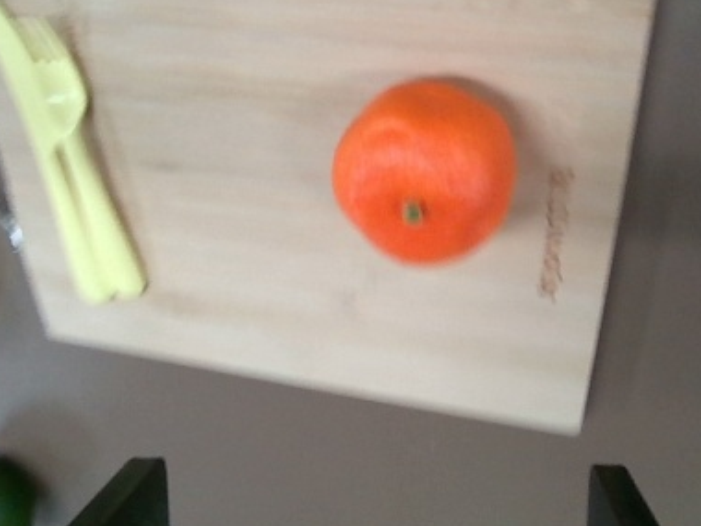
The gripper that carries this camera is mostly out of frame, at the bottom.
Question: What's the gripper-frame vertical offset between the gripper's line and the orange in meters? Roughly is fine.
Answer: Shift 0.08 meters up to line up.

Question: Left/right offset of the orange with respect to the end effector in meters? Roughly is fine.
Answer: Best guess: 0.01 meters right.

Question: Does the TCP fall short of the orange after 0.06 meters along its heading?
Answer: Yes

